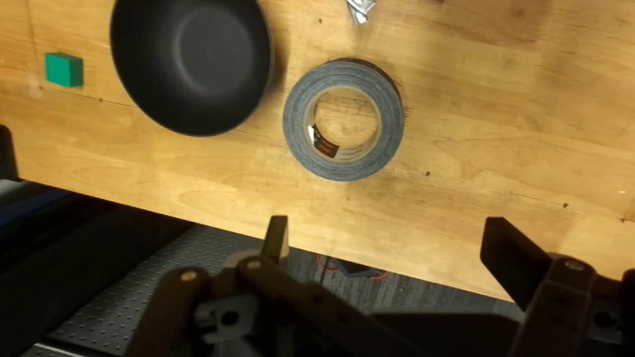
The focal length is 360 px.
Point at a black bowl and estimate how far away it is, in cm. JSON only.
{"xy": [188, 64], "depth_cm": 42.6}
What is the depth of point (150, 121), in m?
0.47
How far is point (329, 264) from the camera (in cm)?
138.6
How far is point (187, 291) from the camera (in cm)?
10.0
